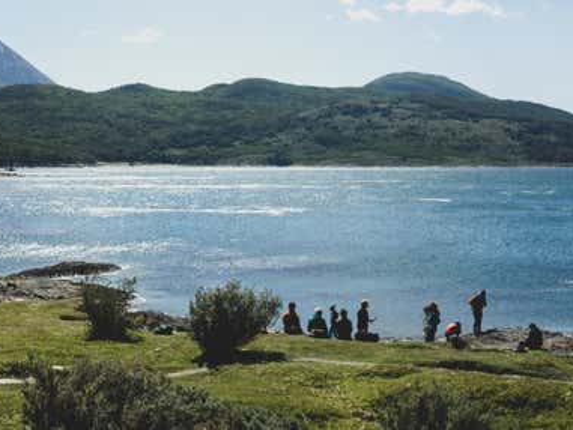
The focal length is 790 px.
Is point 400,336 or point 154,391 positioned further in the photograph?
point 400,336

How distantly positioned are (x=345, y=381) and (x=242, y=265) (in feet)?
181

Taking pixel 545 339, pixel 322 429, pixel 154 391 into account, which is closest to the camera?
pixel 154 391

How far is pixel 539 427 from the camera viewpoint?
1849cm

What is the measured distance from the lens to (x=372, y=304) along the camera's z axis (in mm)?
59118

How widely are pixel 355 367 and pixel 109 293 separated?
10437 millimetres

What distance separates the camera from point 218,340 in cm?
2430

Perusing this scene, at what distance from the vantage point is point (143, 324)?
113 feet

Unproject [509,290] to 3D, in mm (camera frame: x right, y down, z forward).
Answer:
(18644, 6397, 68134)

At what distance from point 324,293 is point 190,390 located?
47.3m

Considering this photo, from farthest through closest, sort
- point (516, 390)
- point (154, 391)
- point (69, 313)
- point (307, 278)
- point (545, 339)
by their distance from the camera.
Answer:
point (307, 278) → point (545, 339) → point (69, 313) → point (516, 390) → point (154, 391)

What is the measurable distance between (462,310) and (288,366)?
38.1m

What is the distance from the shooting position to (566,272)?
79.9m

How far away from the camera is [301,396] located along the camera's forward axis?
19213 millimetres

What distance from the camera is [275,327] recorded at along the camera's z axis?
48.1 m

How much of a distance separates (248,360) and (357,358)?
12.0ft

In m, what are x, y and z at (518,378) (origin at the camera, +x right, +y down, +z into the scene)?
(6.43, 4.55, 22.60)

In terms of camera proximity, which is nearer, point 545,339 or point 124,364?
point 124,364

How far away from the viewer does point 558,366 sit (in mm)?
25121

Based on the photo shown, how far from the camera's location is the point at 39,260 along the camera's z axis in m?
75.5

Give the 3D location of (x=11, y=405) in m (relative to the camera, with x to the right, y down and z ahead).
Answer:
(-5.86, 4.06, 16.35)

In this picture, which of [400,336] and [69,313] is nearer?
[69,313]

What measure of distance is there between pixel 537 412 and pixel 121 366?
1107 cm
